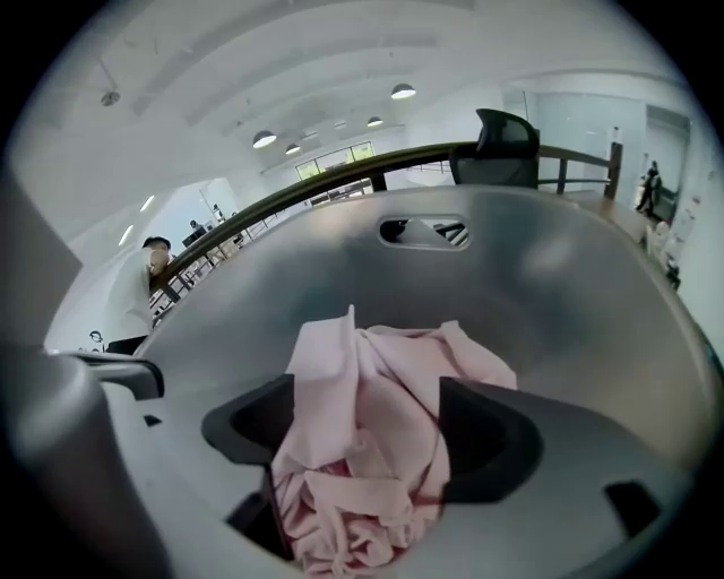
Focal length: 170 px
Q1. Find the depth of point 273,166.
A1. About 4.172 m.

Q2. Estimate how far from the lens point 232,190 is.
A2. About 3.057 m.

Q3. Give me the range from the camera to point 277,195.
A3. About 0.539 m.

